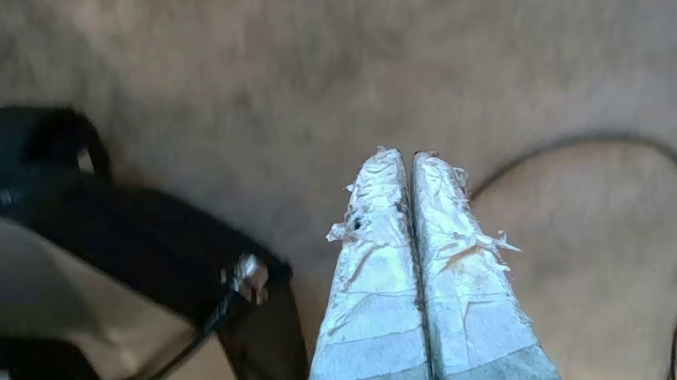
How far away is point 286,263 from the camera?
0.590m

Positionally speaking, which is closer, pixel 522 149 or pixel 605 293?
pixel 522 149

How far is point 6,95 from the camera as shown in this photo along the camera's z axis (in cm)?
52.5

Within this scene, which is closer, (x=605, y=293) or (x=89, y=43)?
(x=89, y=43)

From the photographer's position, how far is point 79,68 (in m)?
0.504

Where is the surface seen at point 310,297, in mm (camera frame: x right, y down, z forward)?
(-35, 140, 613)

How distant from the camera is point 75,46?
49.4 cm

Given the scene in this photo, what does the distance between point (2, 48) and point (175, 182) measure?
0.215 meters

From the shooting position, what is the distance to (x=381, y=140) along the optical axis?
51.4 centimetres

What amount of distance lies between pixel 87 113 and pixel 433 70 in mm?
374

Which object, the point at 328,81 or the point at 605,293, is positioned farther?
the point at 605,293

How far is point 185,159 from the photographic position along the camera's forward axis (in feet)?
1.772

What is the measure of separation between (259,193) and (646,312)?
54.1cm

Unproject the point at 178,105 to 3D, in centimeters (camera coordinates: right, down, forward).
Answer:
(-17.0, -9.0, 51.3)

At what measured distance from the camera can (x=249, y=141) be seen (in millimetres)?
525

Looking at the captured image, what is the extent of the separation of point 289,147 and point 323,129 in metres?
0.043

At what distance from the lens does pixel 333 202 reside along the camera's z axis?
0.550m

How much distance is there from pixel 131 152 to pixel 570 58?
483 millimetres

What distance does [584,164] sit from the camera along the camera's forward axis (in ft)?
1.682

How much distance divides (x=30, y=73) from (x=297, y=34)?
287 mm

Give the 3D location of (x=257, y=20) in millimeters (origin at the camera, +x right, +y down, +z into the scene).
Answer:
(-79, -166, 468)
